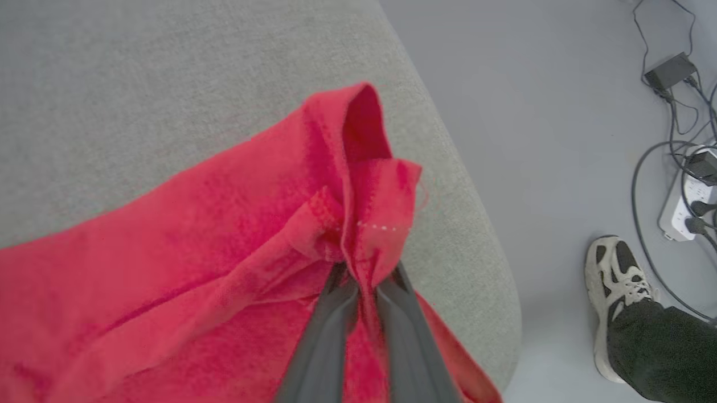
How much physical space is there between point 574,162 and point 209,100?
675 millimetres

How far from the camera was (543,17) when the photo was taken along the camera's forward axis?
0.605 meters

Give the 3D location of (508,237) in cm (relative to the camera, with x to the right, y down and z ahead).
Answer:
(29.3, 6.9, 54.5)

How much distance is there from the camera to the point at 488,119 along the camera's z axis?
22.13 inches

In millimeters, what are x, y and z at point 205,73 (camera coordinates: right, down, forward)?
(-111, -94, 202)

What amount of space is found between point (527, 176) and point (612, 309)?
29.6 cm

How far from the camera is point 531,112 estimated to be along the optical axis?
0.576m

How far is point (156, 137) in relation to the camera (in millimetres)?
191

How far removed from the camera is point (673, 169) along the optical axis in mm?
598

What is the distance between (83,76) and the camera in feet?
0.608

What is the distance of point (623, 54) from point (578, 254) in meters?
0.485

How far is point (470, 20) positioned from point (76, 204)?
2.304 feet

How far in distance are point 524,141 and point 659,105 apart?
37.6 centimetres

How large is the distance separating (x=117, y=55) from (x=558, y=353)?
76.8 centimetres

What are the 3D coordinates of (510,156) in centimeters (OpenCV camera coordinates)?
(30.6, -9.0, 56.0)

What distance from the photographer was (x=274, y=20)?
22.3 cm

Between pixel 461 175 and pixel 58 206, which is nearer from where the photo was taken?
pixel 58 206

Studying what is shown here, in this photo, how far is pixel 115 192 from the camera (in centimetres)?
18.1

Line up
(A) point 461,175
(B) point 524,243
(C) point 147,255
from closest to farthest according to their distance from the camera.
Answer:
(C) point 147,255, (A) point 461,175, (B) point 524,243

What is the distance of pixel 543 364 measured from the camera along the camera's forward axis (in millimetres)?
528

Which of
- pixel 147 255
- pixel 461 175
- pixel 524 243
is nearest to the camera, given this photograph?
pixel 147 255

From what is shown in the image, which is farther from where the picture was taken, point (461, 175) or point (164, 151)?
point (461, 175)

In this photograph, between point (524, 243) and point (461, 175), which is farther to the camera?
point (524, 243)
